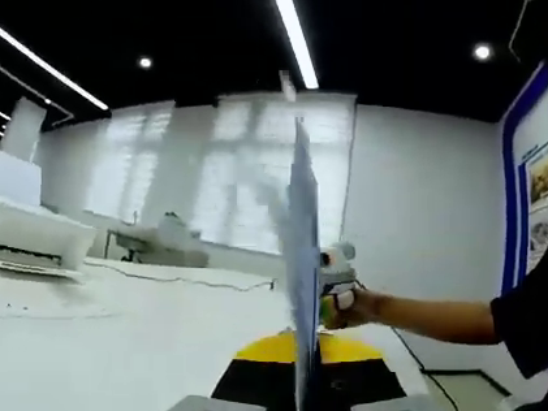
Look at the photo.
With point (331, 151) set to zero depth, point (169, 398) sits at -2.42 metres.
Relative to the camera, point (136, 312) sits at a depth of 0.51 metres.
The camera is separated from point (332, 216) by 2.49 metres.
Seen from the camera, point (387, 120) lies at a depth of 2.52 metres.
